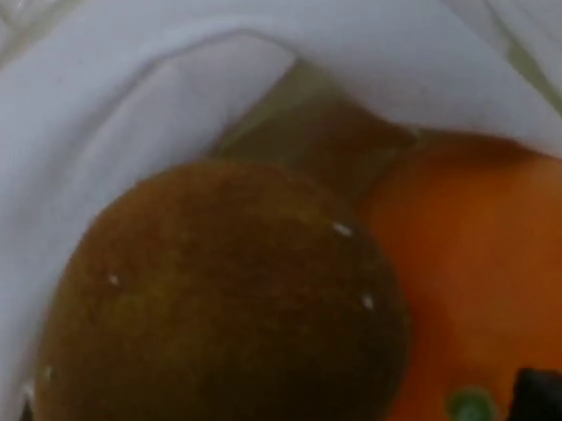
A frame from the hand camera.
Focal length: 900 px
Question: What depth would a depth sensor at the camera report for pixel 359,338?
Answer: The camera sees pixel 359,338 at a depth of 12cm.

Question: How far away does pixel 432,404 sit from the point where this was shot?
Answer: In camera coordinates, pixel 432,404 has a depth of 14cm.

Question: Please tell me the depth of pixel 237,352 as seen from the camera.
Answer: From the lens, pixel 237,352 is about 11cm away.

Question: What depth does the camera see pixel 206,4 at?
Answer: The depth of pixel 206,4 is 15cm.

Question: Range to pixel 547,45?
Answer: The z-distance from the camera to pixel 547,45 is 16cm.

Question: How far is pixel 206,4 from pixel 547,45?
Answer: The segment joining pixel 206,4 and pixel 547,45 has a length of 6cm.

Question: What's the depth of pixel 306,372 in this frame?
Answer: Pixel 306,372 has a depth from the camera of 11cm.

